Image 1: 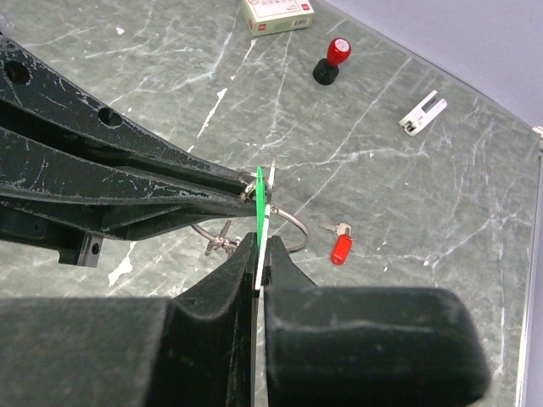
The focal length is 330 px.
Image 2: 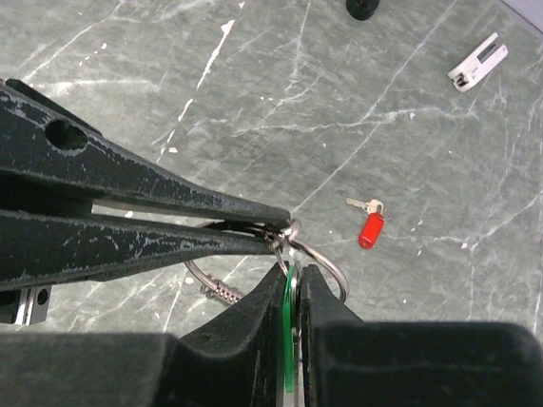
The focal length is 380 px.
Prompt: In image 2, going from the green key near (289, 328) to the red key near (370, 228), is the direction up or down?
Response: Up.

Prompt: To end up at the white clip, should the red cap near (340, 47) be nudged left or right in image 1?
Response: Right.

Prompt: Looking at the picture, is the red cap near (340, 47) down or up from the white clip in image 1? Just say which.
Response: Up.

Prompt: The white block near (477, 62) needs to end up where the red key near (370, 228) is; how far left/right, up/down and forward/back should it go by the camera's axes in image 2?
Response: 16.2 cm to the left, 23.5 cm down and 5.5 cm back.

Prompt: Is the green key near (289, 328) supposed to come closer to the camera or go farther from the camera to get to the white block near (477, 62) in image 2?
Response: Farther.

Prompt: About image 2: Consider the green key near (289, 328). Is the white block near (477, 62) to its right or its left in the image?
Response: Right.

